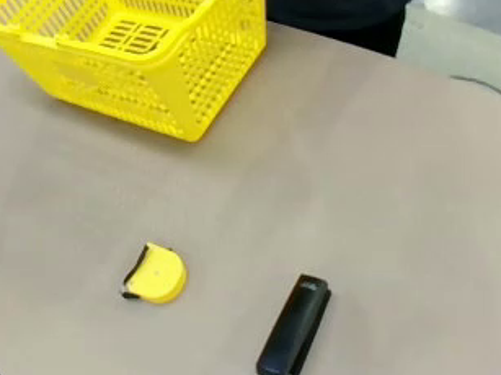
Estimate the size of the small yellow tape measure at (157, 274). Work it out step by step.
True size ~ 6.2 cm
Endpoints: (145, 300), (171, 249)
Size in pixels = sqrt((171 - 145)**2 + (300 - 249)**2) = 57 px
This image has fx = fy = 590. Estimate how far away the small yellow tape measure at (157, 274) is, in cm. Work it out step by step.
Depth = focal length * true size / size in pixels = 590 * 6.2 / 57 = 64.2 cm
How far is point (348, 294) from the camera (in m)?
0.587
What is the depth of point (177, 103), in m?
0.649
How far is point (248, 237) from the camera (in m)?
0.650
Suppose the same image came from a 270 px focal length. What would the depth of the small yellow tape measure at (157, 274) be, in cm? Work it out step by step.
Depth = focal length * true size / size in pixels = 270 * 6.2 / 57 = 29.4 cm
